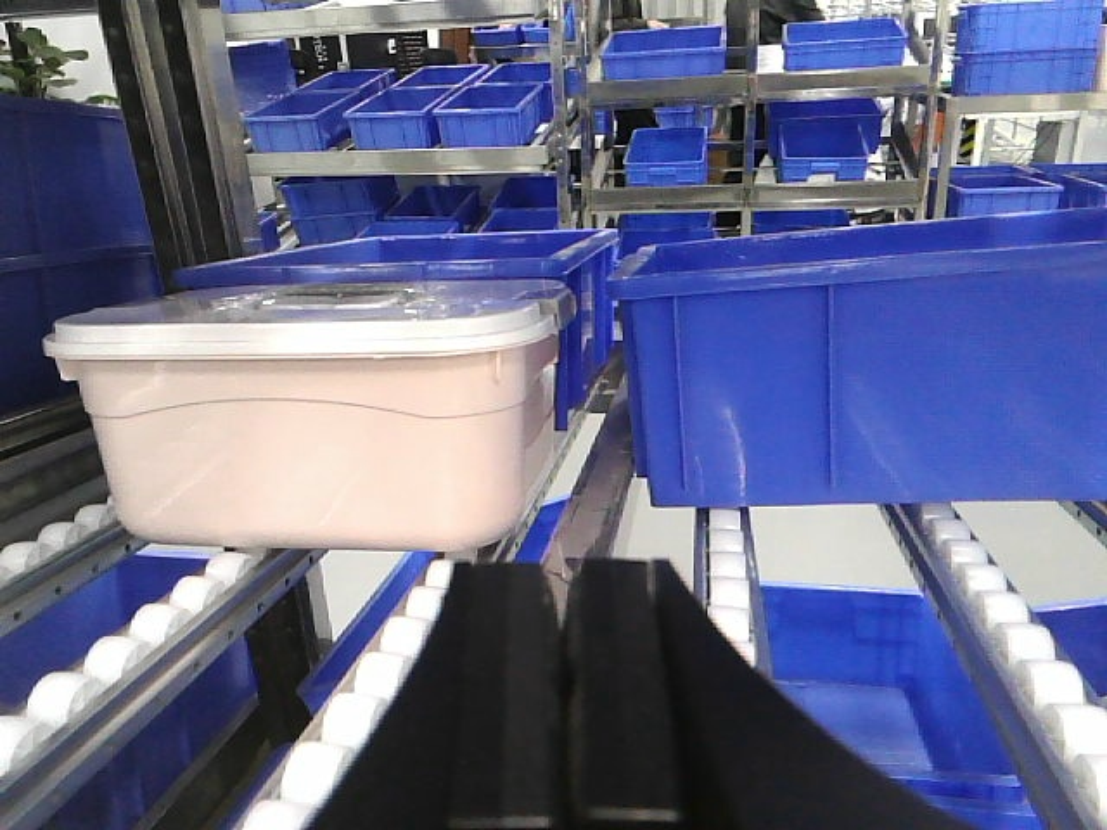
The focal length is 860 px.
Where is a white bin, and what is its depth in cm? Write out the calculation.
Position in the image: (320, 415)
Endpoints: (94, 424), (552, 413)
Size in pixels = sqrt((552 - 94)**2 + (424 - 413)**2) = 458 px
Actual size ~ 28.7 cm
Distance from the camera = focal length * actual size / size in pixels = 860 * 28.7 / 458 = 53.9 cm
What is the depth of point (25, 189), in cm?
85.8
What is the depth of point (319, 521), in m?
0.526
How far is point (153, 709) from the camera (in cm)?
44.0
